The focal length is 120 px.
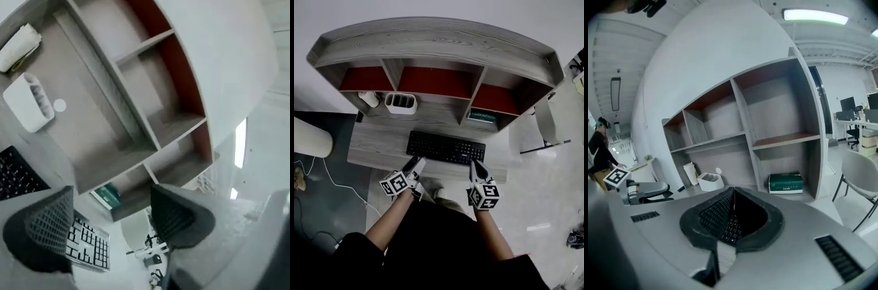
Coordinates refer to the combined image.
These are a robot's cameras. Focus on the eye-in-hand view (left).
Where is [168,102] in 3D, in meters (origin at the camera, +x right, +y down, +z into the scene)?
(0.104, -0.178, 0.487)

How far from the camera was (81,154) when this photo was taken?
1.460 ft

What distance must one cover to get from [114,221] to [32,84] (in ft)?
2.204

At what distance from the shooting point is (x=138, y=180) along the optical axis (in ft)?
2.008

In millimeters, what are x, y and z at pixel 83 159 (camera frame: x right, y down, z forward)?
(-263, 70, 457)

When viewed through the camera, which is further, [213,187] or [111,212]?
[213,187]

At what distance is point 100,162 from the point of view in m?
0.489

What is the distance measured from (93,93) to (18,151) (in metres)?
0.311

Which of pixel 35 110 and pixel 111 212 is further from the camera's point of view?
pixel 111 212

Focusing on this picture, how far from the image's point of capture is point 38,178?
0.761 feet

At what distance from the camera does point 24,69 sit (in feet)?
0.727

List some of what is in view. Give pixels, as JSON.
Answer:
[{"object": "keyboard", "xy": [3, 175]}]

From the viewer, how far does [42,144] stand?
301mm

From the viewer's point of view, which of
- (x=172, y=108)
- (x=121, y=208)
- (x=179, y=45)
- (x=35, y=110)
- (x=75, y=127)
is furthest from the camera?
(x=121, y=208)

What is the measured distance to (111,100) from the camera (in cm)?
39.0

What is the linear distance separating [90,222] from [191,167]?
0.514m

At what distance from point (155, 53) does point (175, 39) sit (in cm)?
12.1

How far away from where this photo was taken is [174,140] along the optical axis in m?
0.408
